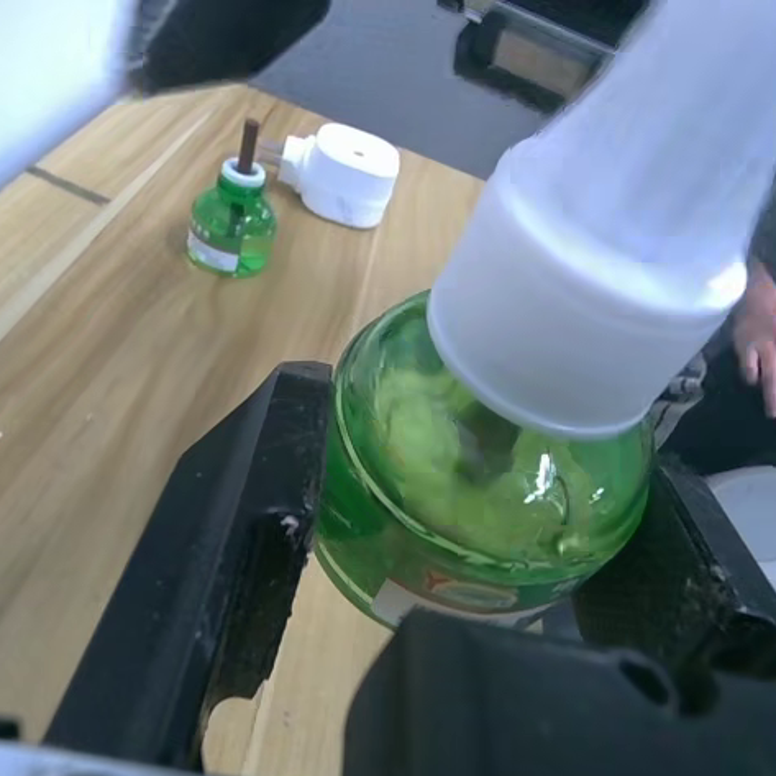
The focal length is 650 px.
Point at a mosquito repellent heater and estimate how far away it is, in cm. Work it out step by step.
Pixel: (345, 173)
Edge pixels: (282, 151), (391, 193)
Span in pixels = √((391 − 282)² + (193 − 151)²) = 117 px
Real span ≈ 7.3 cm
Distance = focal length × real span ÷ span in pixels = 650 × 7.3 ÷ 117 = 40.6 cm
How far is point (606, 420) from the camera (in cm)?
6.3
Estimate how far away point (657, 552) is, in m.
0.072
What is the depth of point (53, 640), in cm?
21.6
